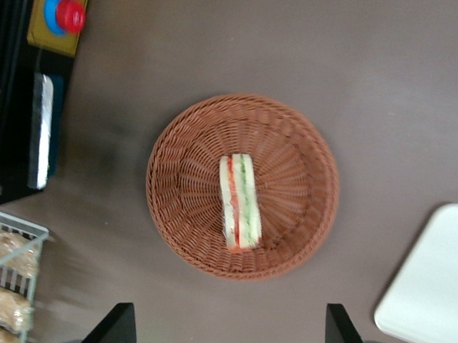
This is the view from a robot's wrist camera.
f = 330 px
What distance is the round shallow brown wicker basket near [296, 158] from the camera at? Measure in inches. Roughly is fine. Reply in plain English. Relative to the camera, the round shallow brown wicker basket near [296, 158] sits at a depth of 20 inches.
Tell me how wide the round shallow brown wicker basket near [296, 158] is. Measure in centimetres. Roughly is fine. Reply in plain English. The estimated width of the round shallow brown wicker basket near [296, 158] is 29 centimetres.
